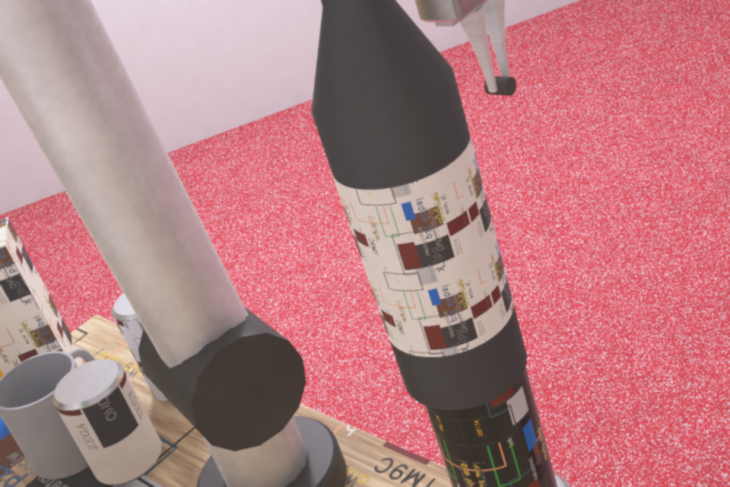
1. Say the depth of pixel (204,449). Give it in meters. Answer in JSON.
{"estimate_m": 1.061}
2. How far from the can @ (107,421) is the cap @ (503,86) in meters? Answer in JSON.
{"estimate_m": 0.497}
3. The mug @ (42,416) — depth in meters? Answer in JSON.
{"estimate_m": 1.047}
